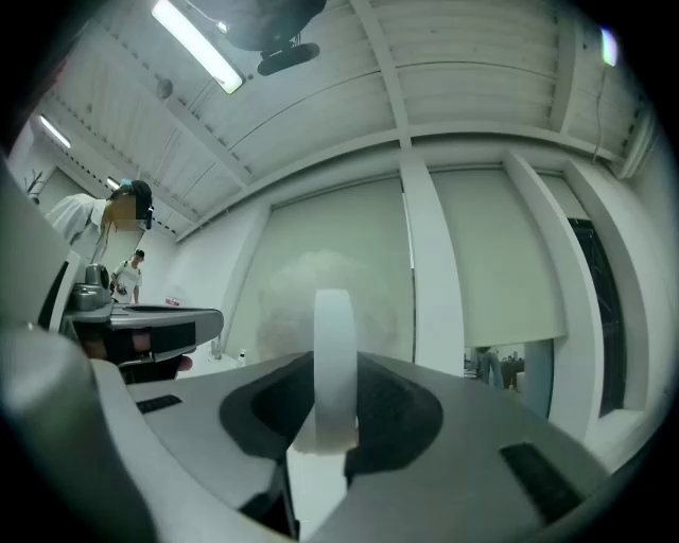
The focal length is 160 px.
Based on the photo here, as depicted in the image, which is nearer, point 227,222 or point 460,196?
point 460,196

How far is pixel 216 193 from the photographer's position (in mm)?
2067

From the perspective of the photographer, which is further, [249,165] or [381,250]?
[249,165]

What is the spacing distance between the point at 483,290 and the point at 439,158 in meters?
1.213

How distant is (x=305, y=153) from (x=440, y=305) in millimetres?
1954

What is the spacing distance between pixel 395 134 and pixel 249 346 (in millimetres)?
2239

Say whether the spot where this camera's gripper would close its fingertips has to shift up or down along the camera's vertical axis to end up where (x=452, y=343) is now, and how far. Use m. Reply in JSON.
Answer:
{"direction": "down", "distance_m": 0.249}

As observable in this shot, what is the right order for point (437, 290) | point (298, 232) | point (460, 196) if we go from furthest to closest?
point (298, 232) > point (460, 196) > point (437, 290)

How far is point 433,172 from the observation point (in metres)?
1.222

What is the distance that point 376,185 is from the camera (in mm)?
1427

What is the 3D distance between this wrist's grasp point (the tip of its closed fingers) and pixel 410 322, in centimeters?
87.0

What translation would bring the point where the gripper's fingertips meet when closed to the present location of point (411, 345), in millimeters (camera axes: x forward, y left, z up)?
(685, -398, -336)

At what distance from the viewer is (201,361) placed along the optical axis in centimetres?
95.1

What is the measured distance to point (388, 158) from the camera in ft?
4.152

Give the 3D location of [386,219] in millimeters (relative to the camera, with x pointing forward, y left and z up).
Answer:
(1207, -375, 435)

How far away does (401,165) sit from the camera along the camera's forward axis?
1.185 m

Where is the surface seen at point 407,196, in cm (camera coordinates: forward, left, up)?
(101.3, -48.1, 54.2)

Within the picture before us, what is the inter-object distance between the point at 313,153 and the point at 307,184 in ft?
1.214

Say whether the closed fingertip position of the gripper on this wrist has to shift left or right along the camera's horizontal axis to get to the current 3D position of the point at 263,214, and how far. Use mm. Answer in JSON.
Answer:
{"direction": "left", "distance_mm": 938}

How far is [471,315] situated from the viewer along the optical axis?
0.714m

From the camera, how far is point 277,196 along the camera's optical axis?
5.991ft

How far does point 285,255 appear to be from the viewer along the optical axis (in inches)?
57.41

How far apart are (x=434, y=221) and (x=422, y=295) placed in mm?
475

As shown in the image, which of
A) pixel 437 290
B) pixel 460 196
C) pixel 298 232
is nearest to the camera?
pixel 437 290

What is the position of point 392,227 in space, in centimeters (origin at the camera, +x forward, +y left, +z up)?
(115.6, -39.8, 35.1)

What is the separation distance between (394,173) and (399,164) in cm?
13.2
